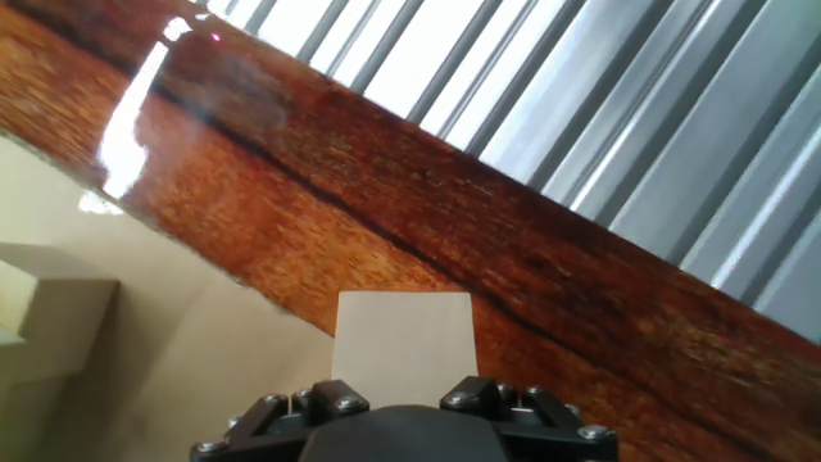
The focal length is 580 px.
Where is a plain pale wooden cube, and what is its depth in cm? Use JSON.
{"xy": [55, 289], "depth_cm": 31.5}
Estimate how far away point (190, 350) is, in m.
0.35
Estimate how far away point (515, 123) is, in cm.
32.5
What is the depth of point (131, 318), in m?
0.36
